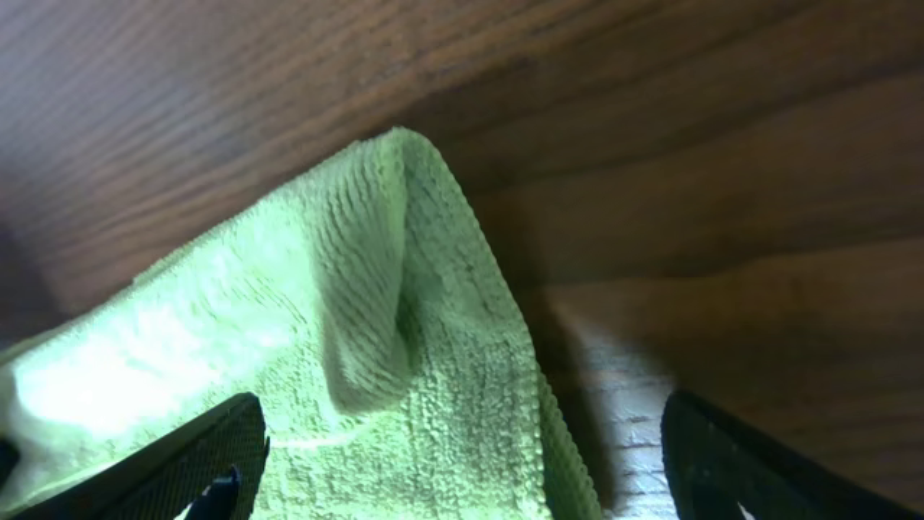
[INFO] jaw alignment to the green cloth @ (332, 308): left: 3 cm, then up: 2 cm
[INFO] the green cloth approach depth from fingertips: 2 cm
